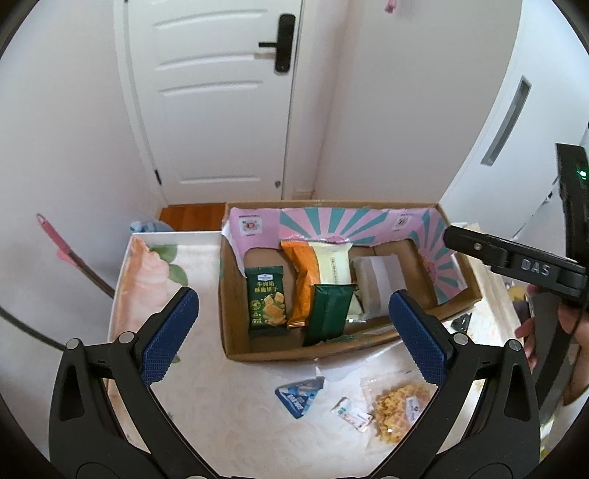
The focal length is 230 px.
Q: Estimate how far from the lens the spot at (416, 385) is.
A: 21.4 cm
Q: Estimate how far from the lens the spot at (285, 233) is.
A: 30.6 cm
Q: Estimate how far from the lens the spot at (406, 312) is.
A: 8.9 cm
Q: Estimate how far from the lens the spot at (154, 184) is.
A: 114.9 cm
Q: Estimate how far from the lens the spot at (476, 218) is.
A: 45.2 cm
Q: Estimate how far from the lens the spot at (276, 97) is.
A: 90.7 cm
